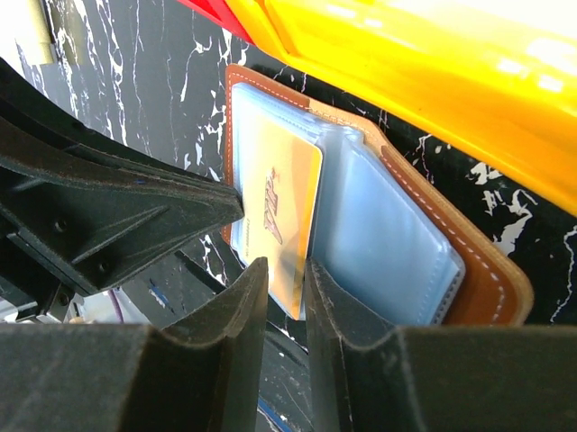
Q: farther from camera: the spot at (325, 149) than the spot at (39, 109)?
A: No.
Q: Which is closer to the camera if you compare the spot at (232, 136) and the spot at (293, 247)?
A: Looking at the spot at (232, 136) and the spot at (293, 247), the camera sits closer to the spot at (293, 247).
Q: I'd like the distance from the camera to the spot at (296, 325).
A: The estimated depth of the spot at (296, 325) from the camera is 196 millimetres.
